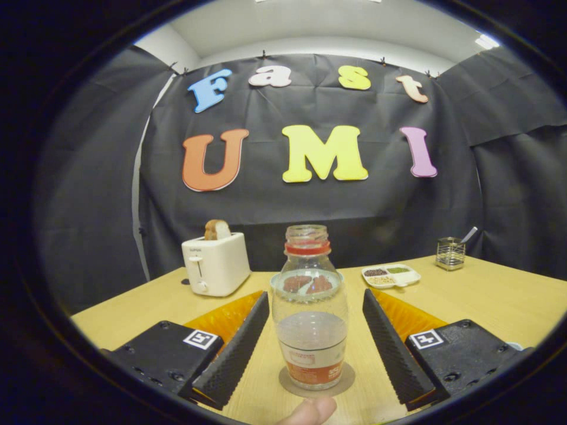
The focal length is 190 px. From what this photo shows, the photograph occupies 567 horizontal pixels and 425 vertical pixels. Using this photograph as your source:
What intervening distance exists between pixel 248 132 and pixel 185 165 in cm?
32.1

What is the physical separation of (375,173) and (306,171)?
0.903 feet

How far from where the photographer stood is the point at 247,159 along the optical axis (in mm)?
738

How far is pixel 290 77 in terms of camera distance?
0.771 metres

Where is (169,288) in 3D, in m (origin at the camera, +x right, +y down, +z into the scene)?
(-0.363, 0.254, 0.474)

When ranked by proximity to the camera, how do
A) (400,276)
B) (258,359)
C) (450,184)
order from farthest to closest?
(450,184), (400,276), (258,359)

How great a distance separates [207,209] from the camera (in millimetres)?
728

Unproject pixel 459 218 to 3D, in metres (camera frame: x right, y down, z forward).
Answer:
(0.837, 0.024, 0.644)

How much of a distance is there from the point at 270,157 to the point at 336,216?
361 mm

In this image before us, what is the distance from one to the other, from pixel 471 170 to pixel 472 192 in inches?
5.77

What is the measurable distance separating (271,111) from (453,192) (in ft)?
3.148

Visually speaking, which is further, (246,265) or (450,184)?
(450,184)

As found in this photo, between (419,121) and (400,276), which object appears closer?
(400,276)

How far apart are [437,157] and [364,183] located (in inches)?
18.17

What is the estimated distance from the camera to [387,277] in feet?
1.400

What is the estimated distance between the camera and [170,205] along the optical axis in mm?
740

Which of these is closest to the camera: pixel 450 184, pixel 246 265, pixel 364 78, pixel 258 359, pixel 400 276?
pixel 258 359

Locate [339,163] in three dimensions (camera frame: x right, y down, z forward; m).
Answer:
(0.214, -0.221, 0.712)

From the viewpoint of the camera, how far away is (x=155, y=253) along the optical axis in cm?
74.5

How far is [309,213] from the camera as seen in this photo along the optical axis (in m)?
0.696

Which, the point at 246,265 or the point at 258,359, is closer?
the point at 258,359

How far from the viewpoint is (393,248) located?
2.182 ft

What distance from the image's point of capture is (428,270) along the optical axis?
432 mm
